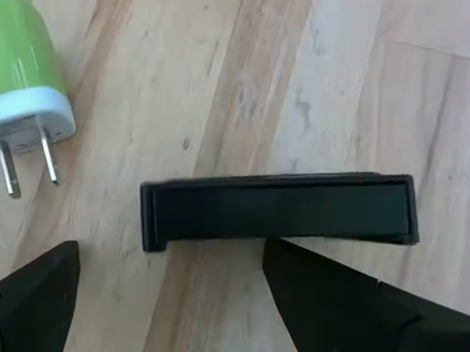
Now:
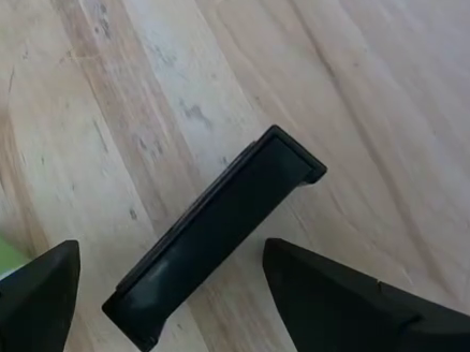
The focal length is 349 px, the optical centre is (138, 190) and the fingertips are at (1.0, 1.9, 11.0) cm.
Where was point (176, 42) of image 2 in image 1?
[335, 40]
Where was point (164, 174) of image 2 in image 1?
[239, 133]
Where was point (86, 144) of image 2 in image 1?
[194, 53]
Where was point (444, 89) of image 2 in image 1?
out of view
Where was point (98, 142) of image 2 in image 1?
[206, 60]
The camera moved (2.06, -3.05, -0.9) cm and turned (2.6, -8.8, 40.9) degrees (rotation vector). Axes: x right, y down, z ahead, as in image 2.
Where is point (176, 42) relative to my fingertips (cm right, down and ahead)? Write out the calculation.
Same point in image 1: (335, 40)
Lens distortion: small
Corrected for the turn = (335, 40) rotated by (-2.6, 8.8, -40.9) degrees = (246, -67)
Parallax in y = -67 - 42 = -109 px
Pixels from centre = -67 - 190 = -257 px
Depth = (focal length * move down - pixels from centre * move ahead) / parallax = (349 * (-3.05) - (-257) * (-0.9)) / (-109) = (-1064.45 - 231.3) / (-109) = -1295.75 / (-109) = 11.9 cm
Right of the camera = (x - centre x) * depth / focal length = (176 - 138) * 11.9 / 349 = 1.3 cm
Down from the camera = (y - centre y) * depth / focal length = (42 - 190) * 11.9 / 349 = -5.0 cm
From the fingertips = (right, down, depth) - fingertips = (1.3, -5.0, 11.9) - (1.0, 1.9, 11.0) = (0.3, -6.9, 0.9) cm
Between the fingers? no
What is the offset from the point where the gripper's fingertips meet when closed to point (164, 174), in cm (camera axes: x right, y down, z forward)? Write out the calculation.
Same point in image 1: (239, 133)
Lens distortion: small
Corrected for the turn = (239, 133) rotated by (-2.6, 8.8, -40.9) degrees = (234, 73)
Parallax in y = 73 - 174 = -101 px
Pixels from centre = 73 - 190 = -117 px
Depth = (focal length * move down - pixels from centre * move ahead) / parallax = (349 * (-3.05) - (-117) * (-0.9)) / (-101) = (-1064.45 - 105.3) / (-101) = -1169.75 / (-101) = 11.6 cm
Right of the camera = (x - centre x) * depth / focal length = (164 - 138) * 11.6 / 349 = 0.9 cm
Down from the camera = (y - centre y) * depth / focal length = (174 - 190) * 11.6 / 349 = -0.5 cm
From the fingertips = (right, down, depth) - fingertips = (0.9, -0.5, 11.6) - (1.0, 1.9, 11.0) = (-0.1, -2.4, 0.6) cm
Between the fingers? no
